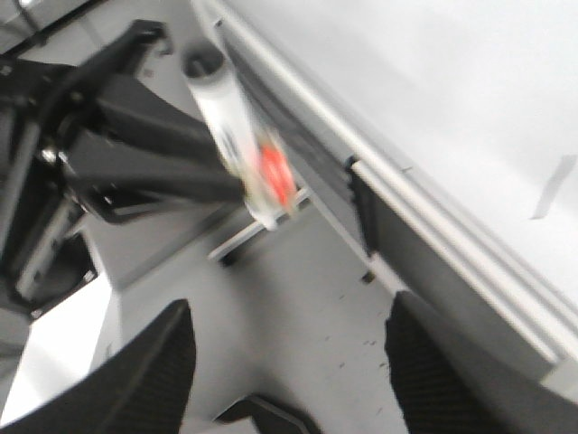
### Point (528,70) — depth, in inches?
approx. 8.4 inches

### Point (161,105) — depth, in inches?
approx. 7.8 inches

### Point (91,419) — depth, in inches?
approx. 2.5 inches

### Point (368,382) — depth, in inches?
approx. 44.0 inches

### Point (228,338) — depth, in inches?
approx. 50.2 inches

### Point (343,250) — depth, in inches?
approx. 52.6 inches

